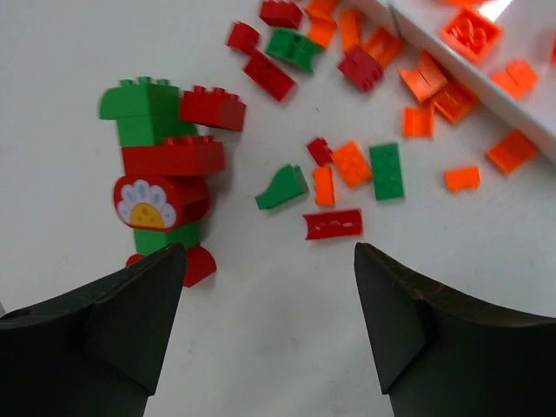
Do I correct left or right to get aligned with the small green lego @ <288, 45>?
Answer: right
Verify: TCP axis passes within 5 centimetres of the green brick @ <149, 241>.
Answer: No
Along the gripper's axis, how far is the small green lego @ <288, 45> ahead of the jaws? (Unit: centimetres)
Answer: 12.3
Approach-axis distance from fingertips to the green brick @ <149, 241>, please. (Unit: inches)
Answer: 2.1
